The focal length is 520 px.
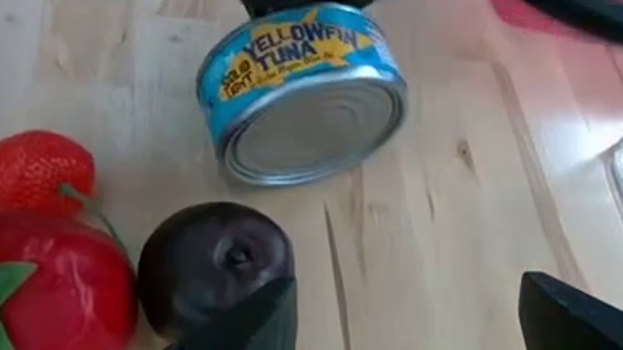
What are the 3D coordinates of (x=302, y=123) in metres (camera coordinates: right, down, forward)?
(-0.003, -0.019, 0.198)

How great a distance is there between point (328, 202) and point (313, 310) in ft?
0.179

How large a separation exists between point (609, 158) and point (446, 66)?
11.5 cm

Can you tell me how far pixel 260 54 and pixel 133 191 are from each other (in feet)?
0.321

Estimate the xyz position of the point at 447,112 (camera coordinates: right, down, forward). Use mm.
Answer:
(79, -36, 301)

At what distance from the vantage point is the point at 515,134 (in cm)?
30.2

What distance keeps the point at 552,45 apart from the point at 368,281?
223 mm

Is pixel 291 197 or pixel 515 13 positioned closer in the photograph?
pixel 291 197

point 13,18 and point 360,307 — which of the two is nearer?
point 360,307

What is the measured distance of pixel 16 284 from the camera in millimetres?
154

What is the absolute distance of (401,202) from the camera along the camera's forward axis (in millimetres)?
264

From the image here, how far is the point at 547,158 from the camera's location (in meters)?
0.297

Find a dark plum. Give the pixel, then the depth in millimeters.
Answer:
(215,265), 181 millimeters

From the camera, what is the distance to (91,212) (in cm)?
23.1

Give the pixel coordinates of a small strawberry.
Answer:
[36,170]

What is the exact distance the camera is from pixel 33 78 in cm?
26.3

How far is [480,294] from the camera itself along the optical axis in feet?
0.805

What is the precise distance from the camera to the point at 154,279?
18.2cm

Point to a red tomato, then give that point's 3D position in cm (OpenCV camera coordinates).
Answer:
(7, 310), at (-8.4, 3.8, 15.3)

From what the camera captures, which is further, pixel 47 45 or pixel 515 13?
pixel 515 13
